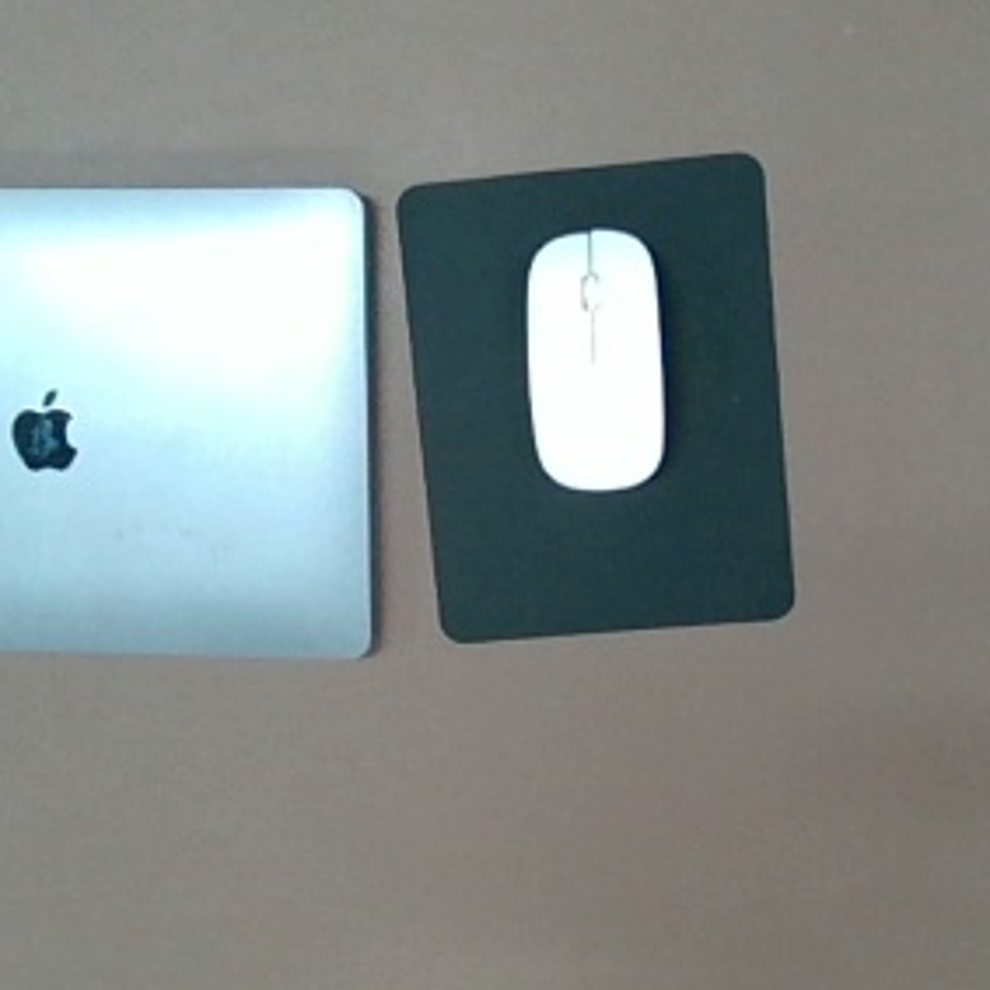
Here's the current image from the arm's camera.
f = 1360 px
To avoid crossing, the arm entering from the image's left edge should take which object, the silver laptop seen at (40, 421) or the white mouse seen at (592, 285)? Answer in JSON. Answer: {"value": "the silver laptop"}
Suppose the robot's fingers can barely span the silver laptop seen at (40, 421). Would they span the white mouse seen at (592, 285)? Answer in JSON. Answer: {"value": "yes"}
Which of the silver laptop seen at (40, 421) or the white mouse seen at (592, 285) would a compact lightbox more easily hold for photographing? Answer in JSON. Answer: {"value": "the white mouse"}
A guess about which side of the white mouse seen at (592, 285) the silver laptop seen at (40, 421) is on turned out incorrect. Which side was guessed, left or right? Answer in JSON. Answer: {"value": "right"}
